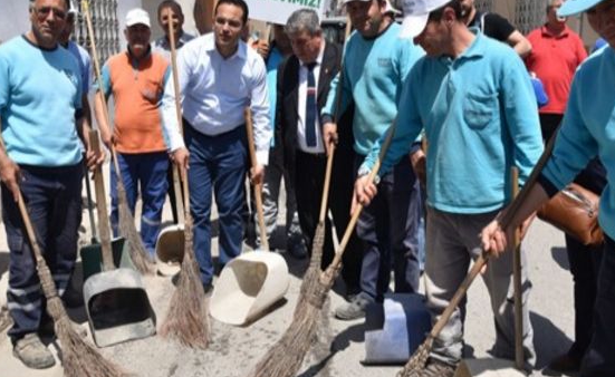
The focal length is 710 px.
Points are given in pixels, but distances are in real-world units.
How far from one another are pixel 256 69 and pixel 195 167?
0.78 meters

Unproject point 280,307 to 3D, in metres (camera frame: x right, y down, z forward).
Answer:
(-0.18, 0.81, 4.83)

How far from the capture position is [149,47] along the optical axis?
5.67 metres

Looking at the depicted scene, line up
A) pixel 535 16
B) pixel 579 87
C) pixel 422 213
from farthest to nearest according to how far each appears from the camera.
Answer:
pixel 535 16 > pixel 422 213 > pixel 579 87

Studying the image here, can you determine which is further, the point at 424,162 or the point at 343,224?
the point at 343,224

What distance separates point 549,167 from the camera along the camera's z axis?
261cm

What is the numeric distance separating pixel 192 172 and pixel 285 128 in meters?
0.95

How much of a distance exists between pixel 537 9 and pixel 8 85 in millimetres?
14173

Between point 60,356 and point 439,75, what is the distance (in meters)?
2.59

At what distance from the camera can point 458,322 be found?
3.51 meters

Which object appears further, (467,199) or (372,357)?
(372,357)

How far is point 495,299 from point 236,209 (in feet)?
7.11

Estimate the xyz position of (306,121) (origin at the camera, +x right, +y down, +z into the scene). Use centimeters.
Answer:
(-1, -48, 504)

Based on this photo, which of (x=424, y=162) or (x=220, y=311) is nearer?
(x=424, y=162)

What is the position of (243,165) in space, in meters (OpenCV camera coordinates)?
(-0.45, -0.16, 5.00)

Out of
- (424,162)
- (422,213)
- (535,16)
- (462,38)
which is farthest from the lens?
(535,16)

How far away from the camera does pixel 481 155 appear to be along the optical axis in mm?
3160

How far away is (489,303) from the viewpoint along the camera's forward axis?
15.8 ft

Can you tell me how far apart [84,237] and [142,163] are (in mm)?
1136

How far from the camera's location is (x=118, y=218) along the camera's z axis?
5989mm

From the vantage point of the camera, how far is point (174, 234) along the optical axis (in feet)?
18.3

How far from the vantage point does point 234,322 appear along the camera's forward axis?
451cm

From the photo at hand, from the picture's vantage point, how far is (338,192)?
4.83 m
